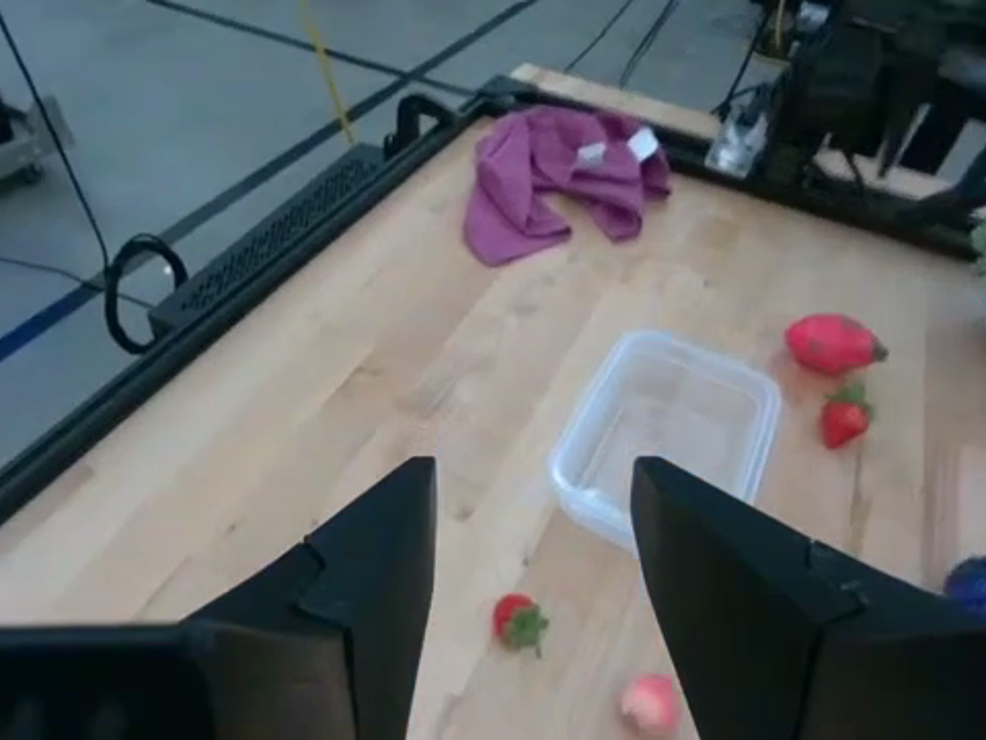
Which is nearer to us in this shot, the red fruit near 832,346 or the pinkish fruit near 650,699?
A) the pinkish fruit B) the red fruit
A
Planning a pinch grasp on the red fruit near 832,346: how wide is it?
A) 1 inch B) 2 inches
B
